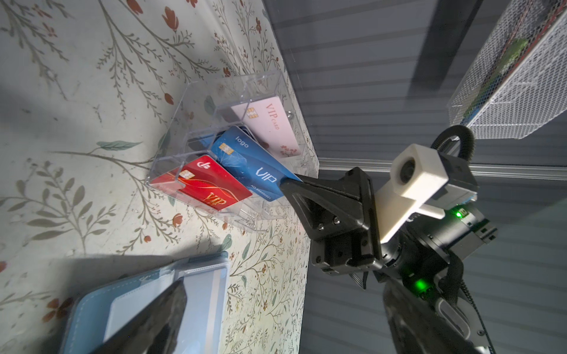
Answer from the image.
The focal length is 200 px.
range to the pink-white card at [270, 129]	18.9 centimetres
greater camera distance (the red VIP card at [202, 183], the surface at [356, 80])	the surface at [356, 80]
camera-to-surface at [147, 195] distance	16.4 centimetres
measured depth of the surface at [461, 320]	21.1 centimetres
